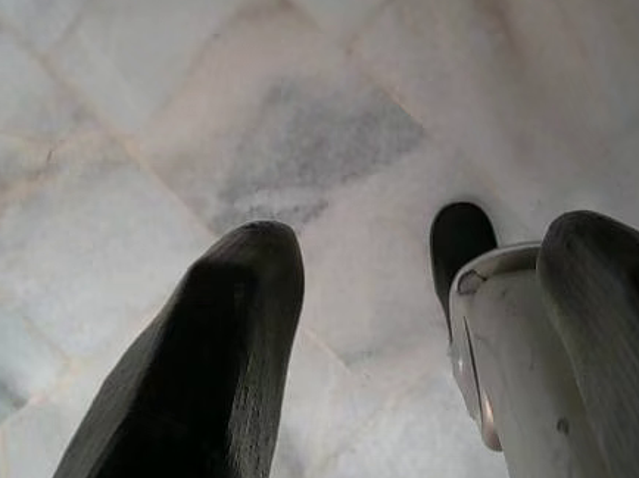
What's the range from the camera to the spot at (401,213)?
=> From the look of it, the spot at (401,213) is 26.0 inches from the camera.
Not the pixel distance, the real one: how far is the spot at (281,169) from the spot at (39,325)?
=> The straight-line distance between the spot at (281,169) and the spot at (39,325) is 13.5 inches.
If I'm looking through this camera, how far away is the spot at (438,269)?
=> Along the camera's viewing axis, the spot at (438,269) is 25.3 inches out.
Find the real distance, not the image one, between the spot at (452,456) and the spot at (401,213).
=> As the crow flies, the spot at (452,456) to the spot at (401,213) is 10.8 inches.
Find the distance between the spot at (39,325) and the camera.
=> The range from the camera to the spot at (39,325) is 29.5 inches.
